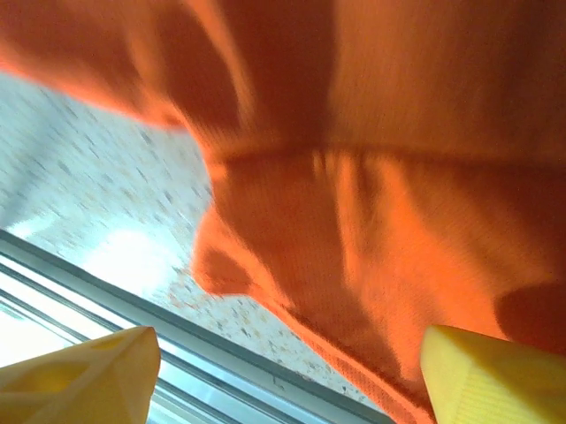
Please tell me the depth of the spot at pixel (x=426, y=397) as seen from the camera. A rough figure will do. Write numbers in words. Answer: one hundred twenty-four millimetres
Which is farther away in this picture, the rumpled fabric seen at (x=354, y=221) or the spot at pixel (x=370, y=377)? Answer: the spot at pixel (x=370, y=377)
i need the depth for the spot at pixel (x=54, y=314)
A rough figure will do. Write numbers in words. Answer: two hundred thirty-four millimetres
